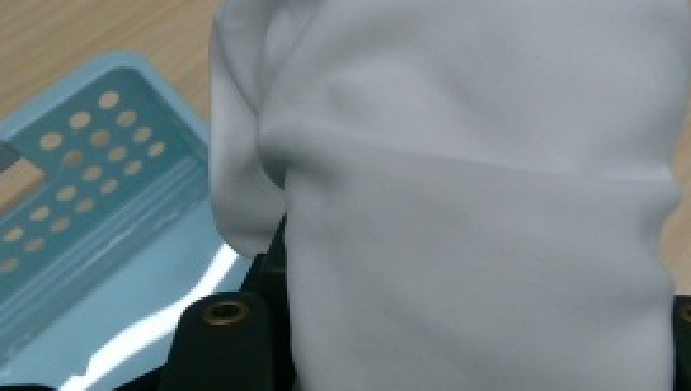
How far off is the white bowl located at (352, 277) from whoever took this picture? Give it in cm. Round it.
The camera can't see the white bowl from here.
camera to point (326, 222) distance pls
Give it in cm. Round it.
7cm
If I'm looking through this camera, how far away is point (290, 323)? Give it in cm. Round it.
8cm
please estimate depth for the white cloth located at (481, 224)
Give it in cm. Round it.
6cm
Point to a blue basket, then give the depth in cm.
(36, 199), 27cm
